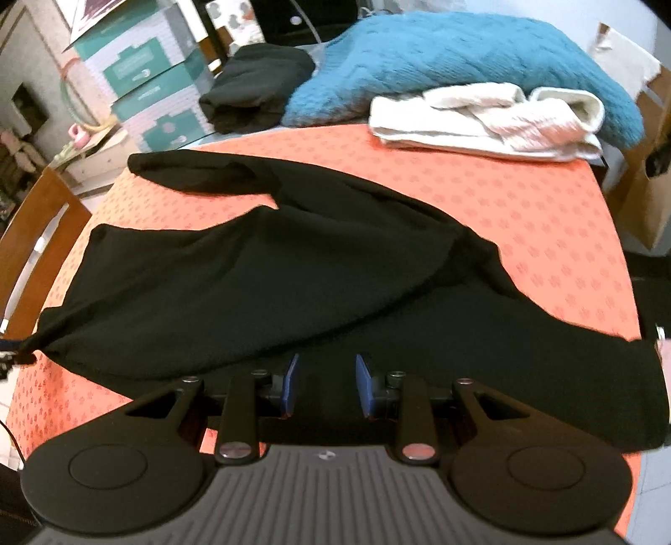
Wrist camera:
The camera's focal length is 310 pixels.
Give me the depth of the teal blanket seen at (453, 59). Measure in inches.
=> 10.0
depth from camera for the spot at (223, 151)
Measure in inches.
=> 17.0
Let me know whether the folded white towel seen at (491, 122) is farther from the camera than 5 in.
=> yes
In terms of distance from the camera, by what margin does the spot at (284, 169) exceed the spot at (123, 374), in inches?
=> 2.5
Compute the norm of the vector from the spot at (123, 374) to the folded white towel seen at (491, 122). Measure in inches.
=> 18.1
Distance between the teal blanket seen at (453, 59) and the spot at (223, 151) please
Measure in inches.
=> 13.7
Give me the depth of the spot at (482, 299). Measure in inches.
=> 8.2
Where along the depth axis is the spot at (186, 371), counting from the camera, in inches?
=> 9.5
